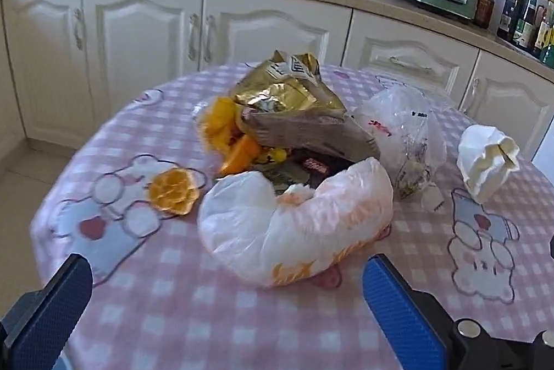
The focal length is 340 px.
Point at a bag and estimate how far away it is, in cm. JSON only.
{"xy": [271, 240], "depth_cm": 18.3}
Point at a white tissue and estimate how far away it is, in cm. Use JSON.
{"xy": [488, 153], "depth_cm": 24.8}
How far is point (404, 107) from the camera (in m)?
0.294
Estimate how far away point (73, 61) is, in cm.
107.3
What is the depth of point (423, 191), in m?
0.258
